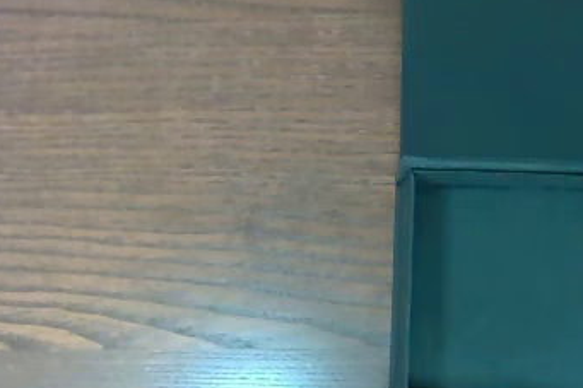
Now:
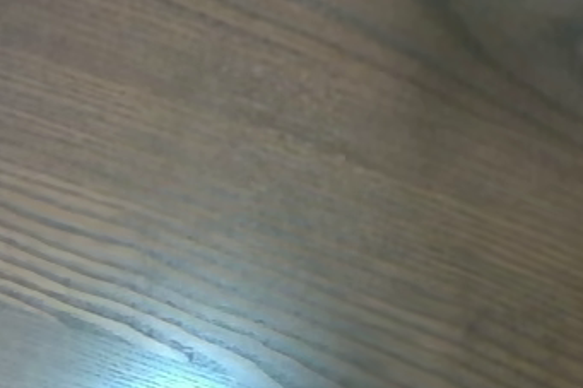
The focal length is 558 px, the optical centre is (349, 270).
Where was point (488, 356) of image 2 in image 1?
[276, 251]
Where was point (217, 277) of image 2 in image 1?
[5, 263]
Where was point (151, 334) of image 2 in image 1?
out of view
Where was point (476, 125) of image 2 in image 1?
[179, 31]
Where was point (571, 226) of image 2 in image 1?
[310, 92]
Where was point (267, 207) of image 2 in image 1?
[23, 183]
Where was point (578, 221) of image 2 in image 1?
[315, 85]
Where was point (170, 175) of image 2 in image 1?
out of view
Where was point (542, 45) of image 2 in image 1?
out of view
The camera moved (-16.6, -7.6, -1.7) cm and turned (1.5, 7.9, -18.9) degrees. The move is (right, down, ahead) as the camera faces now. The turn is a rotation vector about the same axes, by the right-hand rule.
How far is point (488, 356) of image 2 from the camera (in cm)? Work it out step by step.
In image 1: (276, 251)
Lens distortion: small
Corrected for the turn = (276, 251) rotated by (-1.5, -7.9, 18.9) degrees = (205, 229)
Shift in x = 205 − 488 = -283 px
Pixels from centre = 205 − 349 = -144 px
Depth = (focal length × move right − pixels from centre × move ahead) ÷ shift = (558 × (-16.6) − (-144) × (-1.7)) ÷ (-283) = (-9262.8 − 244.8) ÷ (-283) = -9507.6 ÷ (-283) = 33.6 cm
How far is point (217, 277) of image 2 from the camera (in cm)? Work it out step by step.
In image 1: (5, 263)
Lens distortion: small
Corrected for the turn = (5, 263) rotated by (-1.5, -7.9, 18.9) degrees = (-88, 142)
Shift in x = -88 − 217 = -305 px
Pixels from centre = -88 − 349 = -437 px
Depth = (focal length × move right − pixels from centre × move ahead) ÷ shift = (558 × (-16.6) − (-437) × (-1.7)) ÷ (-305) = (-9262.8 − 742.9) ÷ (-305) = -10005.7 ÷ (-305) = 32.8 cm
